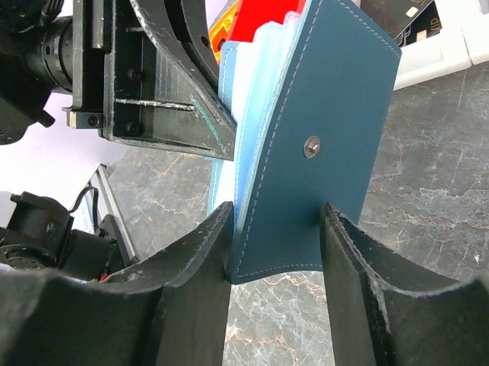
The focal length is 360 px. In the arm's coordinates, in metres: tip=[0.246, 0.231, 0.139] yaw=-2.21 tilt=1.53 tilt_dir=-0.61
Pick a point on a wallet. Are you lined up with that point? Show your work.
Wallet: pixel (306, 79)
Going straight down, the gripper lands at: (277, 207)
Offset right in the image ≈ 0.039 m
Offset up in the image ≈ 0.019 m
Image right, in the arm's axes = (cos(yaw), sin(yaw)) = (cos(-2.21), sin(-2.21)) = (-0.597, -0.803)
Image up, in the arm's axes = (-sin(yaw), cos(yaw)) = (0.803, -0.597)
Move = offset right × image right + offset up × image up = 0.039 × (-0.597, -0.803) + 0.019 × (0.803, -0.597) = (-0.008, -0.043) m
New position = tip + move = (0.246, 0.231) + (-0.008, -0.043) = (0.238, 0.188) m
Length of the move = √((-0.008)² + (-0.043)²) = 0.044 m
Lined up (within 0.02 m)? 0.044 ≥ 0.02, so no
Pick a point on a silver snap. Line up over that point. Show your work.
Silver snap: pixel (311, 149)
Going straight down, the gripper lands at: (277, 207)
Offset right in the image ≈ 0.028 m
Offset up in the image ≈ 0.007 m
Image right, in the arm's axes = (cos(yaw), sin(yaw)) = (cos(-2.21), sin(-2.21)) = (-0.597, -0.803)
Image up, in the arm's axes = (-sin(yaw), cos(yaw)) = (0.803, -0.597)
Move = offset right × image right + offset up × image up = 0.028 × (-0.597, -0.803) + 0.007 × (0.803, -0.597) = (-0.011, -0.027) m
New position = tip + move = (0.246, 0.231) + (-0.011, -0.027) = (0.235, 0.204) m
Length of the move = √((-0.011)² + (-0.027)²) = 0.029 m
Lined up before the move (within 0.02 m)? 0.029 ≥ 0.02, so no
